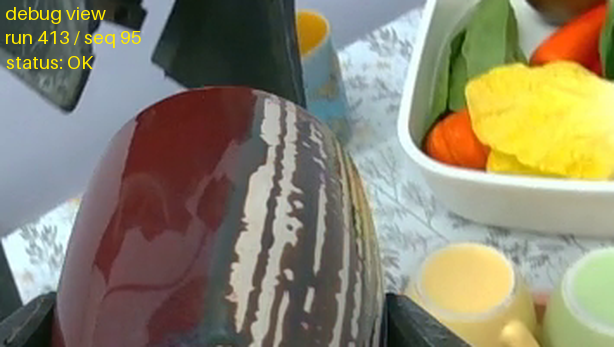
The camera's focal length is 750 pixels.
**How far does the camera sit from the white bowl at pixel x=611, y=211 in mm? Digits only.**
521

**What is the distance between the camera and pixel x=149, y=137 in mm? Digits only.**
134

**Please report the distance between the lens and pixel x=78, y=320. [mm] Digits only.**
105

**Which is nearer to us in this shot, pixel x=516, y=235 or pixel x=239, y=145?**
pixel x=239, y=145

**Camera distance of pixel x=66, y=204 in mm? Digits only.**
733

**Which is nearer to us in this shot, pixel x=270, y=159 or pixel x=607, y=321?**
pixel x=270, y=159

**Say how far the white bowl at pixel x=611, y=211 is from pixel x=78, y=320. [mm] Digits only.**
478

